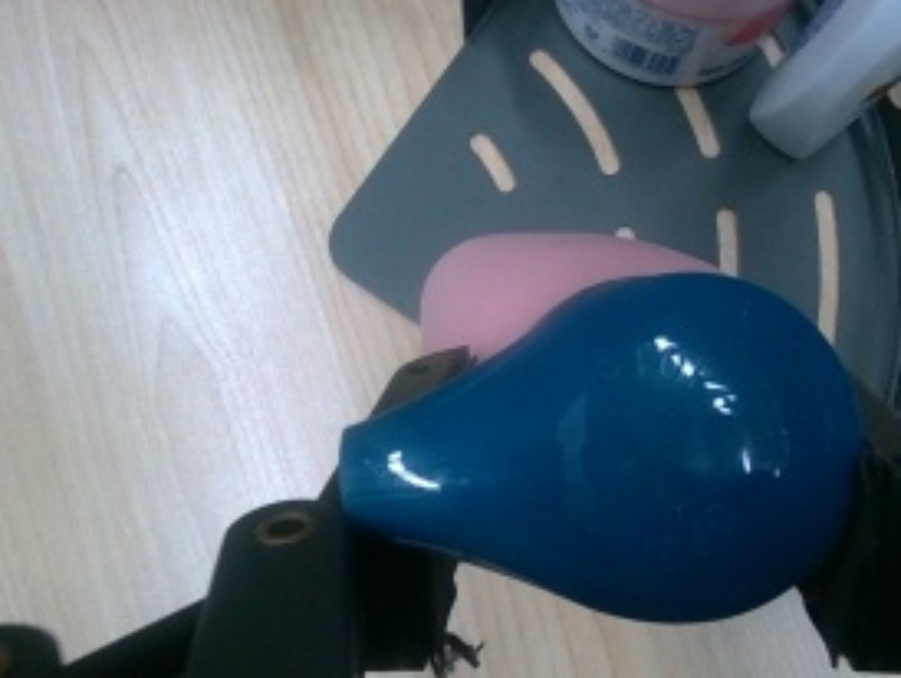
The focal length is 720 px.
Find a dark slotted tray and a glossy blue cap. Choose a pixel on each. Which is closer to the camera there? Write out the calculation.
Dark slotted tray: pixel (425, 202), depth ≈ 26.7 cm
Glossy blue cap: pixel (626, 465), depth ≈ 7.5 cm
Compare the depths: 7.5 < 26.7
Answer: glossy blue cap
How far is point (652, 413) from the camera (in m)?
0.075
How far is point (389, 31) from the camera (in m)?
0.272
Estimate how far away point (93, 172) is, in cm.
26.0
